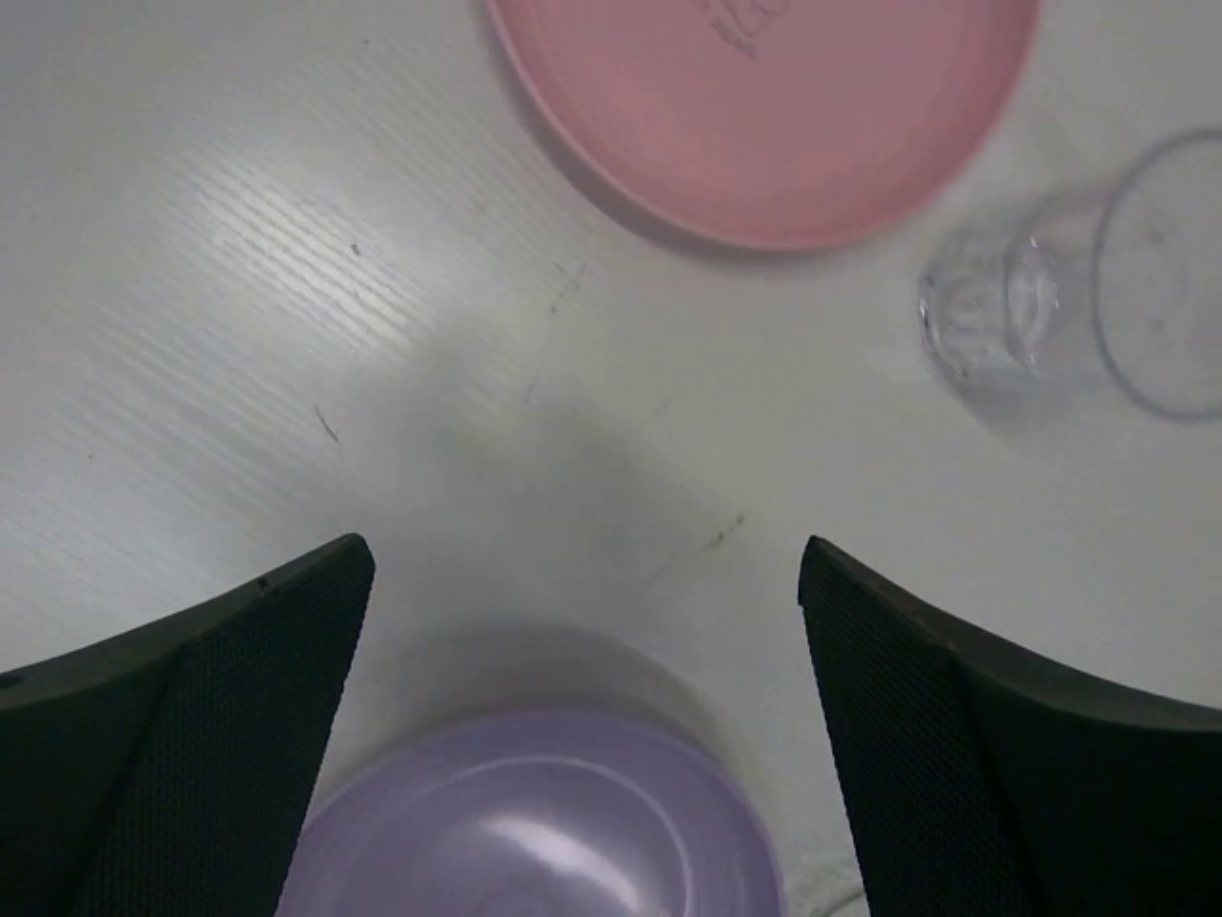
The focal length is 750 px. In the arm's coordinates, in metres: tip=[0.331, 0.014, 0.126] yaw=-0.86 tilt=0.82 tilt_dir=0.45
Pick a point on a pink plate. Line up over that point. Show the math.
Pink plate: pixel (760, 123)
Spot straight below the gripper: (505, 482)
Gap right in the image ≈ 0.091 m
Gap up in the image ≈ 0.127 m
Image right, in the arm's axes = (cos(yaw), sin(yaw)) = (cos(-0.86), sin(-0.86)) = (0.652, -0.758)
Image up, in the arm's axes = (-sin(yaw), cos(yaw)) = (0.758, 0.652)
Move = gap right × image right + gap up × image up = 0.091 × (0.652, -0.758) + 0.127 × (0.758, 0.652) = (0.156, 0.014) m
Target = tip + move = (0.331, 0.014) + (0.156, 0.014) = (0.487, 0.028) m
Distance to move = √(0.156² + 0.014²) = 0.157 m
Lined up already (within 0.02 m)? 0.157 ≥ 0.02, so no
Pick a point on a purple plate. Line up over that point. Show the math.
Purple plate: pixel (520, 812)
Spot straight below the gripper: (505, 482)
Gap right in the image ≈ 0.003 m
Gap up in the image ≈ -0.120 m
Image right, in the arm's axes = (cos(yaw), sin(yaw)) = (cos(-0.86), sin(-0.86)) = (0.652, -0.758)
Image up, in the arm's axes = (-sin(yaw), cos(yaw)) = (0.758, 0.652)
Move = gap right × image right + gap up × image up = 0.003 × (0.652, -0.758) + (-0.120) × (0.758, 0.652) = (-0.089, -0.081) m
Target = tip + move = (0.331, 0.014) + (-0.089, -0.081) = (0.242, -0.067) m
Distance to move = √((-0.089)² + (-0.081)²) = 0.120 m
Lined up already (within 0.02 m)? 0.120 ≥ 0.02, so no
